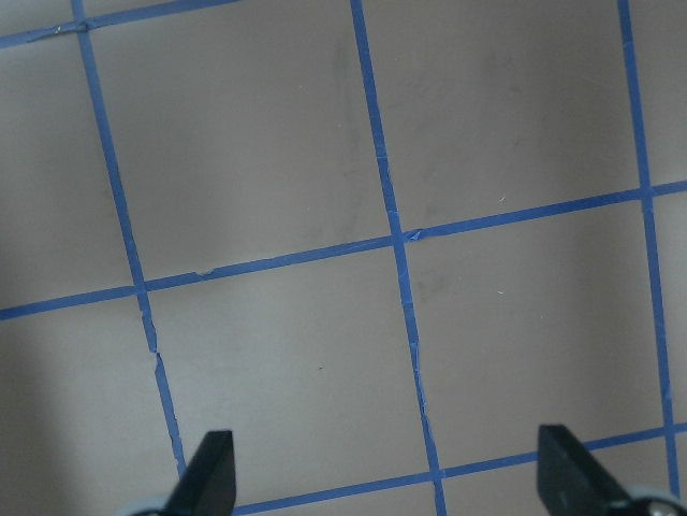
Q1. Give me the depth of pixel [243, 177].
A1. 44.2 cm

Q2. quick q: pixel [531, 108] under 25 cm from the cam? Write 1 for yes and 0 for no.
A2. 0

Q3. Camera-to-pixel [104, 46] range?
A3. 42.6 cm

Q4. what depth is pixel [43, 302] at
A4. 45.1 cm

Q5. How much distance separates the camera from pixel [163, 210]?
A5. 44.4 cm

